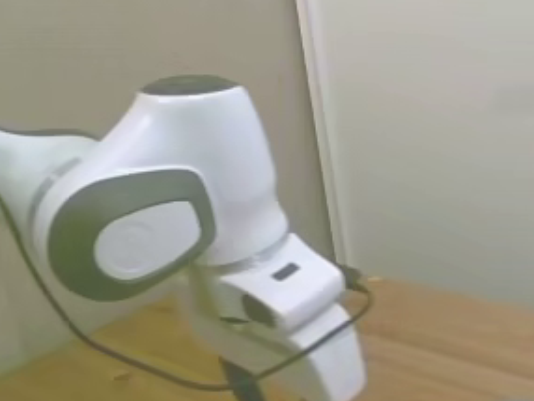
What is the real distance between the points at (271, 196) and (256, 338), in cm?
12.4
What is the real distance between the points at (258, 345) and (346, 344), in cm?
8.7
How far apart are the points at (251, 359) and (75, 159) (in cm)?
22.0
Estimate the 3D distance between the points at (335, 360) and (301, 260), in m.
0.079
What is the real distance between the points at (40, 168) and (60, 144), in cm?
3.2
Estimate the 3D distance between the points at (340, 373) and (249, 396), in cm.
16.1
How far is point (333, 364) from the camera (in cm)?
53.6
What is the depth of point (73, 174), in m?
0.482
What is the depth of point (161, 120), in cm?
49.4
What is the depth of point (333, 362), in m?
0.536
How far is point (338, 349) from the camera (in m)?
0.540
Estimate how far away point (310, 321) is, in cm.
53.7
